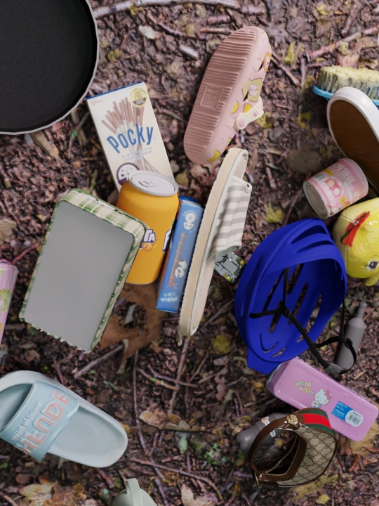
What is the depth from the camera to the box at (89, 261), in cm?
84.5
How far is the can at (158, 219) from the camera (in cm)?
87.1
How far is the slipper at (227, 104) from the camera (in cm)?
88.7
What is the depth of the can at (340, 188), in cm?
97.1
